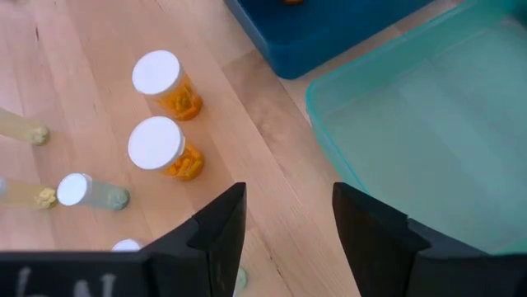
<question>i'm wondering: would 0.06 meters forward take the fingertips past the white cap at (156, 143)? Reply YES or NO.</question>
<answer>NO</answer>
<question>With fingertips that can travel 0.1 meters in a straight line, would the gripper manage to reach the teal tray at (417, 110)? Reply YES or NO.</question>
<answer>NO</answer>
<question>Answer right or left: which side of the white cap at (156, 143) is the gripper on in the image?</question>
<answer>Right</answer>
